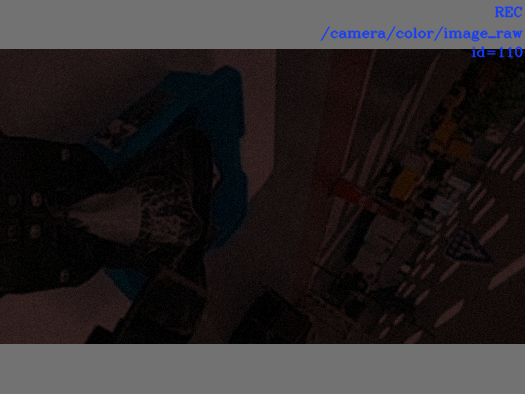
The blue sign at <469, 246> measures 39 cm across.
